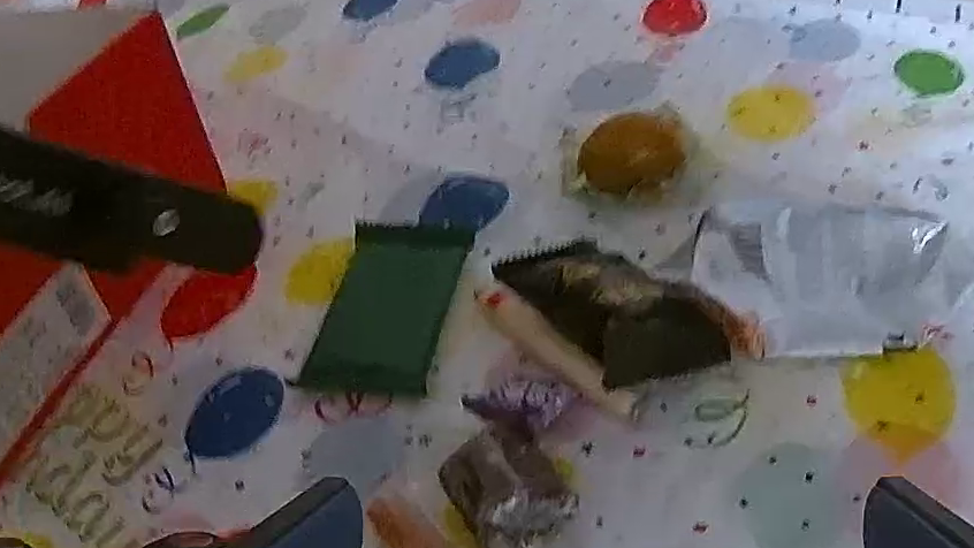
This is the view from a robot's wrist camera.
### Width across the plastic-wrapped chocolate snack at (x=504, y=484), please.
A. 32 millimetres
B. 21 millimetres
A

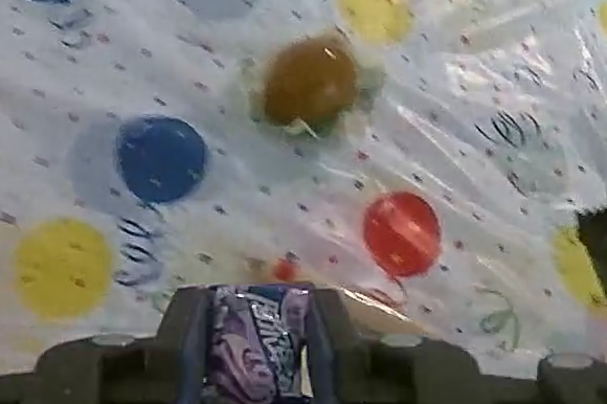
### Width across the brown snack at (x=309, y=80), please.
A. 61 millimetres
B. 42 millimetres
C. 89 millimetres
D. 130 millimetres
B

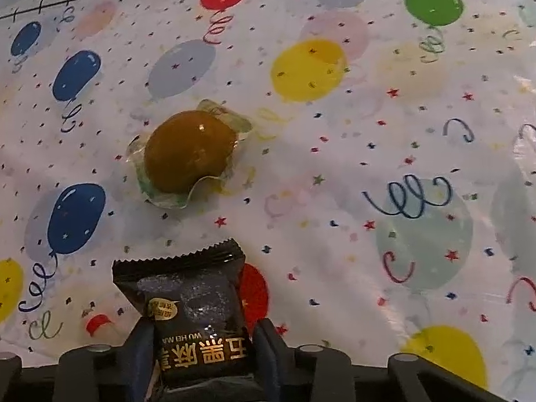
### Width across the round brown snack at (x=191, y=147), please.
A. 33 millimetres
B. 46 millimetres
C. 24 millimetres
B

